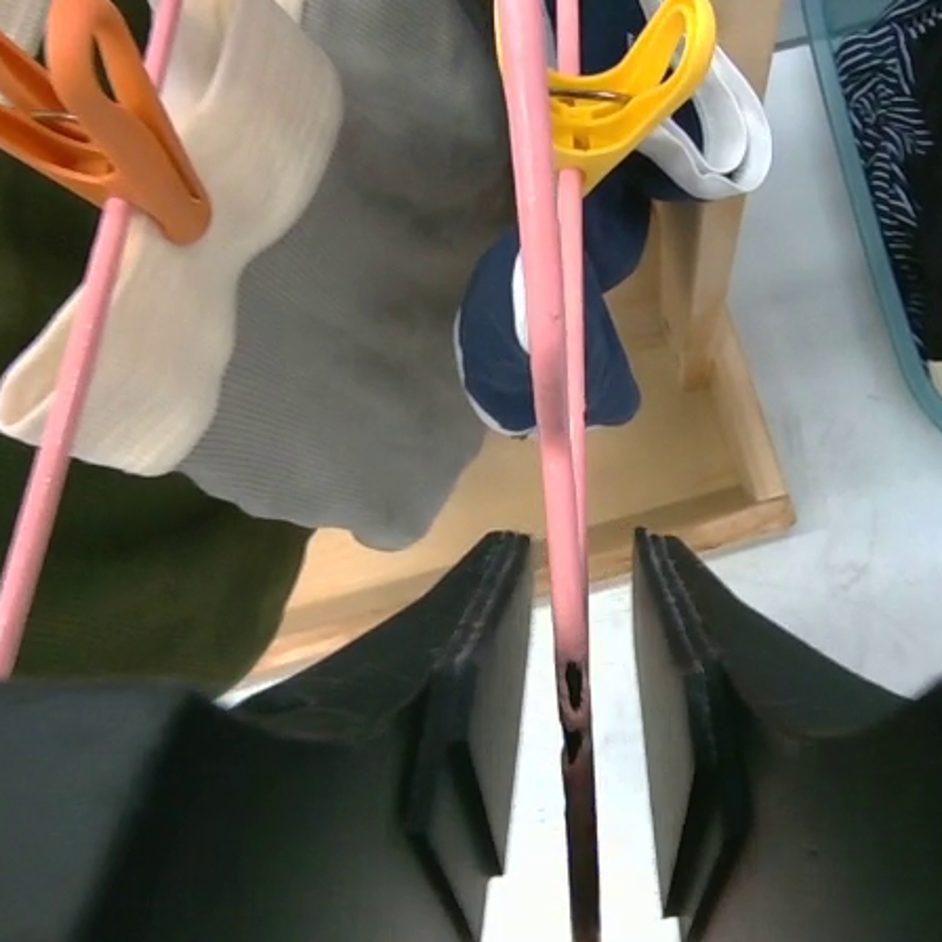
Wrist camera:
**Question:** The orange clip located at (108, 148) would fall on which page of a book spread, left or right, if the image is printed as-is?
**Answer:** left

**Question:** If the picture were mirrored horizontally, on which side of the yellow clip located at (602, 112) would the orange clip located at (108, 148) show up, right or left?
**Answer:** right

